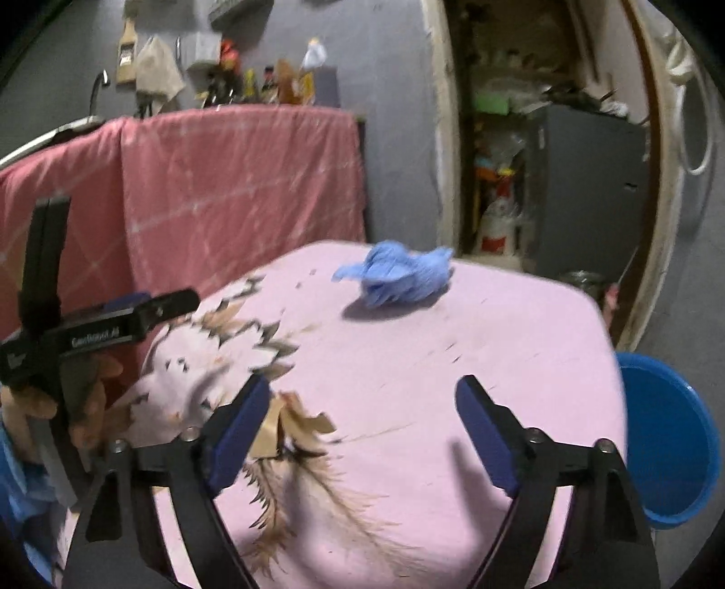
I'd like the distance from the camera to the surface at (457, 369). Approximately 19.9 cm.
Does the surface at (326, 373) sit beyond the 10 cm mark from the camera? Yep.
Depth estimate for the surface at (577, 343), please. Approximately 20.0 cm.
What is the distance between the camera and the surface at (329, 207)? Approximately 59.5 cm.
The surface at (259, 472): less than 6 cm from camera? Nope.
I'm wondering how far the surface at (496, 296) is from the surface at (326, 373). Approximately 20.3 cm.
